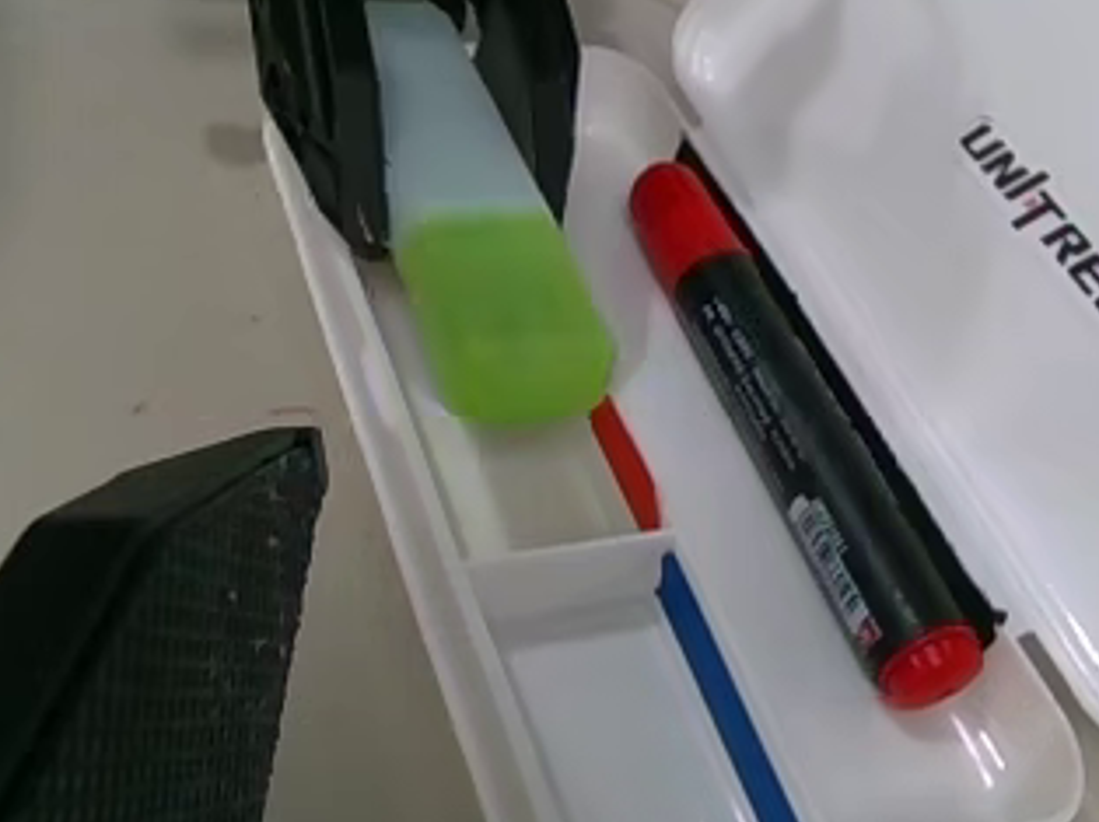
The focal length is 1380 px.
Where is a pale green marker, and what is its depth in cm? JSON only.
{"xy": [512, 334], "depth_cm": 22.9}
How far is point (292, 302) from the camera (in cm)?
24.4
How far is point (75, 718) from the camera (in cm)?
6.3
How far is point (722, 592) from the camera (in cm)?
22.7
